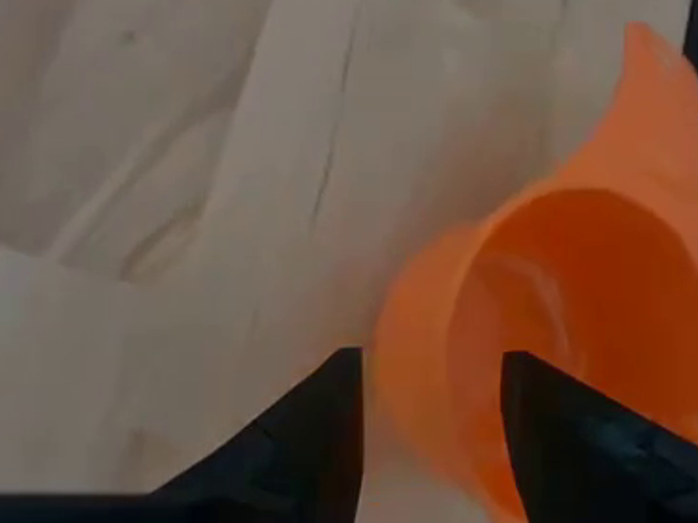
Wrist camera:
Q: What's the range from the camera to the spot at pixel (418, 507), in millimeters?
A: 175 millimeters
Q: Which one is less deep in the scene, the spot at pixel (689, 25) or the spot at pixel (140, 380)?
A: The spot at pixel (140, 380)
Q: Checking: how far is the spot at pixel (213, 151) from my camera right now, in millimeters?
A: 167 millimeters
Q: How far away does the spot at pixel (269, 471) sit from the point where this was shot, in millimeters?
A: 62 millimeters
Q: How far does the camera sit from the spot at pixel (115, 305), in millimeters?
A: 155 millimeters
Q: How far does the spot at pixel (330, 345) lie from the point of view of this shot, in millimeters?
A: 172 millimeters
Q: Distance between the spot at pixel (418, 507) and the spot at pixel (269, 471) please
(Unit: millimeters)
A: 127 millimeters
